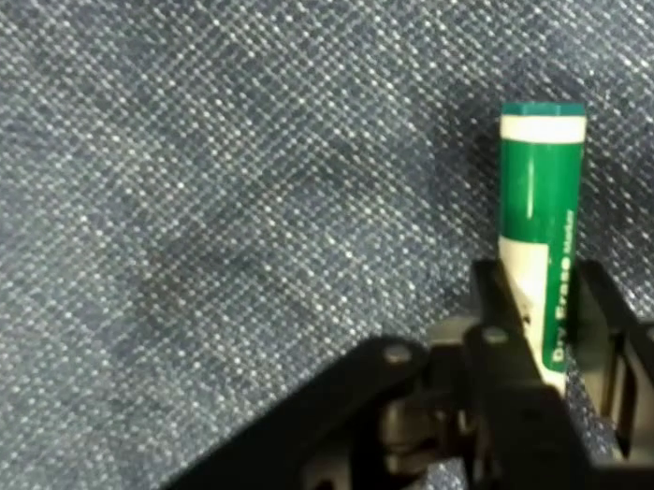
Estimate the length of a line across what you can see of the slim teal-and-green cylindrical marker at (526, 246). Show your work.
Physical size ≈ 1.7 cm
Opposite edges: (498, 246), (574, 247)
Size in the image = √((574 − 498)² + (247 − 246)²) = 76 px
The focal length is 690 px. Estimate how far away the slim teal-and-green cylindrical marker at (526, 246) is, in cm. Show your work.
Distance = focal length × physical size / size in the image = 690 × 1.7 / 76 = 15.4 cm
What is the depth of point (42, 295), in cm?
20.4
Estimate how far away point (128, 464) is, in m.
0.217
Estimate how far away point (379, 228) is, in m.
0.192
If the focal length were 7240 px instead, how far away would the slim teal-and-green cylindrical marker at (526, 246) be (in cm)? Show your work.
Distance = focal length × physical size / size in the image = 7240 × 1.7 / 76 = 161.9 cm
